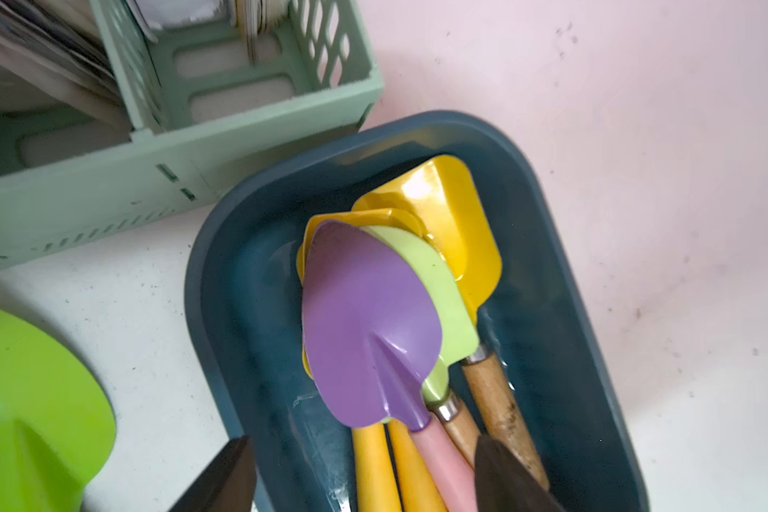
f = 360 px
Q: Distance, please: fingertips to the purple shovel at pixel 372,333. (in centimetres) No need to be exact.
A: 6
Q: Is the pink handle at pixel 448,467 left or right of the gripper, and by how much (centimetres)? No need to be exact. Count left as positive.
A: -4
Q: Compute the distance along the gripper's forward axis from the finger tips to the pink handle at pixel 448,467. (in centimetres) No need to be exact.
A: 5
